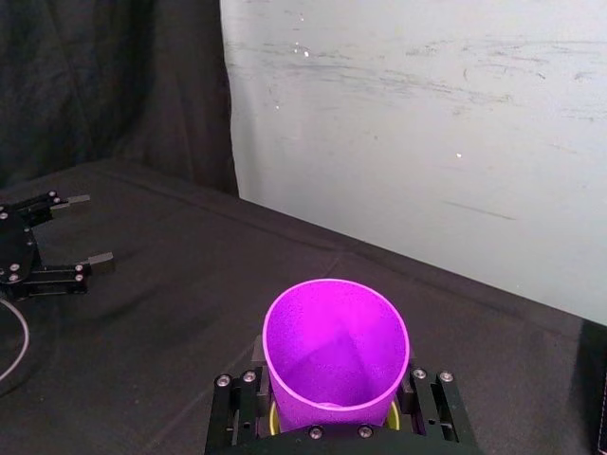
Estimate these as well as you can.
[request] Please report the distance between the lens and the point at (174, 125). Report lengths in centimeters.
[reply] 80.7 cm, roughly.
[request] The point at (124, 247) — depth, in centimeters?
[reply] Maybe 48.6 cm.
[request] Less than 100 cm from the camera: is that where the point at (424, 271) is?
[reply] yes
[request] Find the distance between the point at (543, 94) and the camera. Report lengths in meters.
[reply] It's 0.513 m away.
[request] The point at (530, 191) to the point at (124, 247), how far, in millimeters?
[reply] ~600 mm
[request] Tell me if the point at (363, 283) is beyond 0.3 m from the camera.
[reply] yes
